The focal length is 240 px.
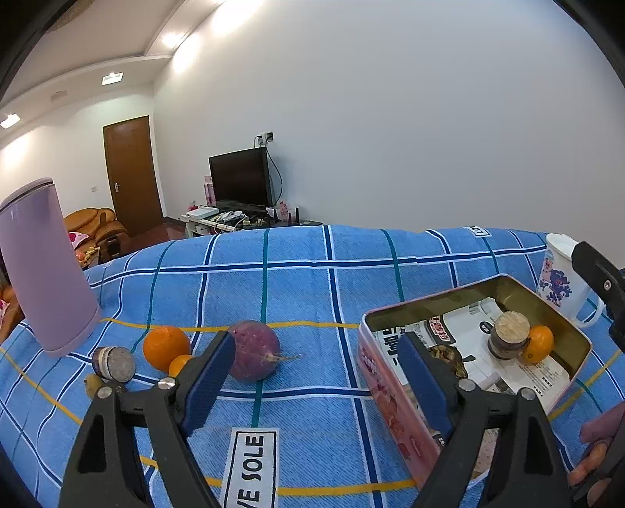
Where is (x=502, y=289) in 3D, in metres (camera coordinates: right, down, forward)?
(0.225, 0.024, 0.223)

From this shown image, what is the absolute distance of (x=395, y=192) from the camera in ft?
3.93

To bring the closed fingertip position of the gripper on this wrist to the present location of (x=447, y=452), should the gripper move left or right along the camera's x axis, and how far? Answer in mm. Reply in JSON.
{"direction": "right", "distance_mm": 36}

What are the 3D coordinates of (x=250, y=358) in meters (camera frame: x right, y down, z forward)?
(-0.048, 0.066, 0.165)

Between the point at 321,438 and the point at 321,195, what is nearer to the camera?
the point at 321,438

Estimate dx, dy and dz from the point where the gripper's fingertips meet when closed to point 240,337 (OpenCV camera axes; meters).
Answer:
(-0.056, 0.017, 0.040)

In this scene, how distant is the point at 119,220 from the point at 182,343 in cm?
443.3

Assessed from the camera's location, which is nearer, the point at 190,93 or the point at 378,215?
the point at 378,215

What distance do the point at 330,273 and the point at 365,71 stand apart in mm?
1304

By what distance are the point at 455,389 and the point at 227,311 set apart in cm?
23.6

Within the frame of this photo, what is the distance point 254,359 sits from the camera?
0.17 m

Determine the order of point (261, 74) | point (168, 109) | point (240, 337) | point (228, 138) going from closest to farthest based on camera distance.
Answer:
point (240, 337), point (261, 74), point (228, 138), point (168, 109)

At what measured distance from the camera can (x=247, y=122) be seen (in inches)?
64.68

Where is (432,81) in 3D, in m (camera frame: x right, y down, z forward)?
(0.566, -0.910, 0.786)

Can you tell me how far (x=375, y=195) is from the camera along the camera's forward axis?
4.209ft

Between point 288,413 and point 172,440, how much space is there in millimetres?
126

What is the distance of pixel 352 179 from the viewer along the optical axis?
4.367ft

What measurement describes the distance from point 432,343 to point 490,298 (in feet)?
0.37

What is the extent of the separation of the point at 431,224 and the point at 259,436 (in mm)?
1246

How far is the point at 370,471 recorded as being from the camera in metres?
0.11

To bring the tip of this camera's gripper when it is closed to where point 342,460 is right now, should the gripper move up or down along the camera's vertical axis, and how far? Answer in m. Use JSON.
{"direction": "down", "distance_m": 0.086}

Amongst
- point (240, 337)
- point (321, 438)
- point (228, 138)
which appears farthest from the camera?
point (228, 138)

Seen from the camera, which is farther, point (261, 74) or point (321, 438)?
point (261, 74)

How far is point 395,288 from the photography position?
269 millimetres

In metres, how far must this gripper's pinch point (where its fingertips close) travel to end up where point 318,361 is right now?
0.08

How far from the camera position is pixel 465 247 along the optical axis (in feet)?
0.91

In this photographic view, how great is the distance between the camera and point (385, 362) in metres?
0.14
